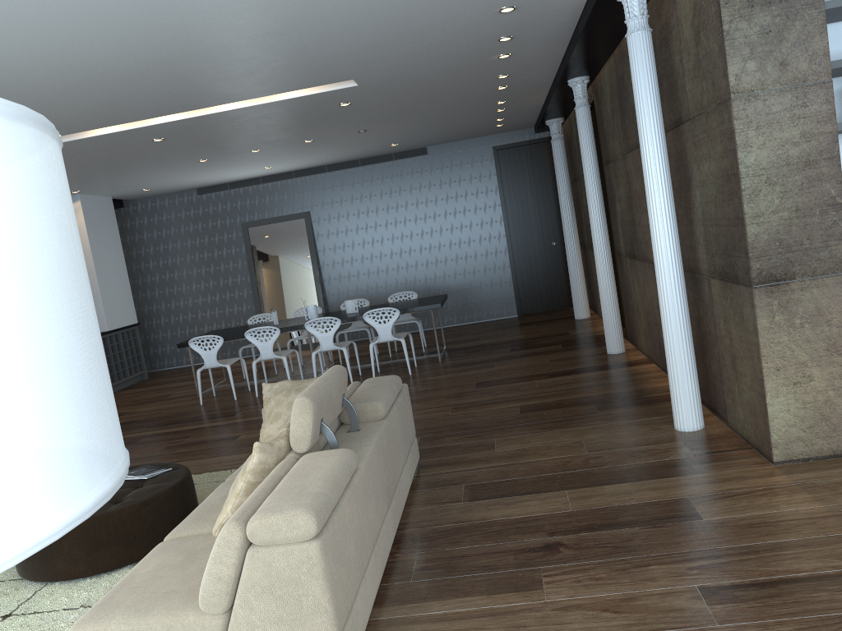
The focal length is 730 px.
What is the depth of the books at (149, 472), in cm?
463.3
